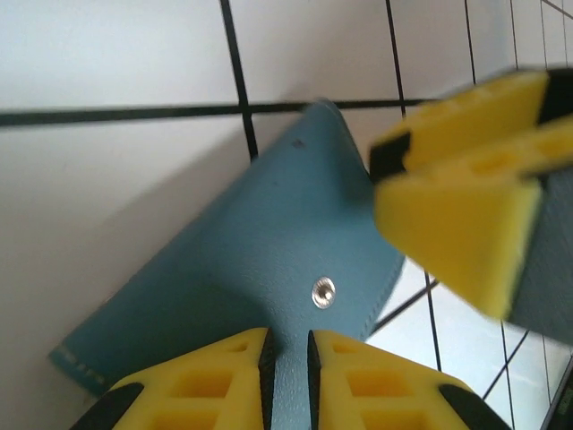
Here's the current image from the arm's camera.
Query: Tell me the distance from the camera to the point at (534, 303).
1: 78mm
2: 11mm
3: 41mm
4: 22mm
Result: 1
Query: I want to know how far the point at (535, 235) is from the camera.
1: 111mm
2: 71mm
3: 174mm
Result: 2
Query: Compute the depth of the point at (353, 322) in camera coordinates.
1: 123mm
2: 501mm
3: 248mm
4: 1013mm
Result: 1
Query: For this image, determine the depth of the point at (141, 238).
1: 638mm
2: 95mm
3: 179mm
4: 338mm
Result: 2
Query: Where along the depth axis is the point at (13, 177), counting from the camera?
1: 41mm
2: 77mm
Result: 2
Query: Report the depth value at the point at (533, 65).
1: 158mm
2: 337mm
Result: 2
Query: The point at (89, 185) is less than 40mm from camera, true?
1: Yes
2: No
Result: 2
